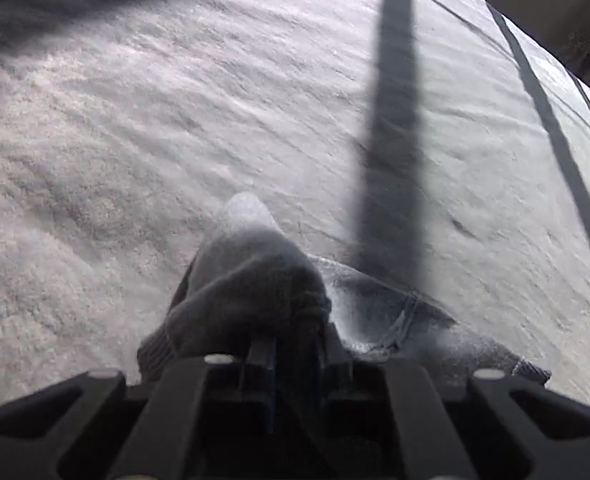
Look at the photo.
Input: how far away is the spot at [36, 16] from the camera in this shot
Output: 29.3 cm
Input: quick check: the light grey bed sheet at [83, 104] or the spot at [371, 76] closer to cam?
Output: the light grey bed sheet at [83, 104]
Input: Please report the distance between the lens and the spot at [258, 34].
Output: 43.1 cm
Input: ok so the spot at [273, 54] and the spot at [145, 333], which one is further away from the camera in this shot
Output: the spot at [273, 54]
Input: Between the light grey bed sheet at [83, 104] and the spot at [145, 333], how far is it?
Output: 13.6 cm
Input: I need to know if the spot at [550, 114] is closer than 200 cm to the camera.
Output: yes
Input: Depth reading at the spot at [24, 392]?
Output: 17.0 cm
